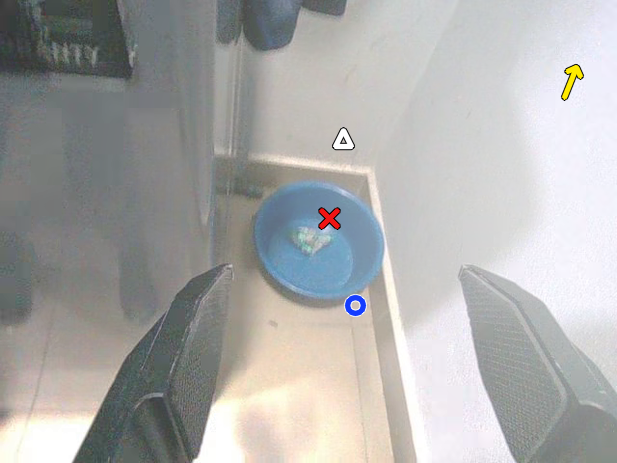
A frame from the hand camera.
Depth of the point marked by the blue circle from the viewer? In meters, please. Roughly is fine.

roughly 0.81 m

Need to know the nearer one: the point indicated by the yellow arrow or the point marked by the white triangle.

the point indicated by the yellow arrow

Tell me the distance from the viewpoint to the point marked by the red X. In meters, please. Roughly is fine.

roughly 0.88 m

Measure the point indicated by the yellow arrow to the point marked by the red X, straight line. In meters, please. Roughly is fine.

roughly 0.57 m

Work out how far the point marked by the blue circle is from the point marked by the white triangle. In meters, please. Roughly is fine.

roughly 0.36 m

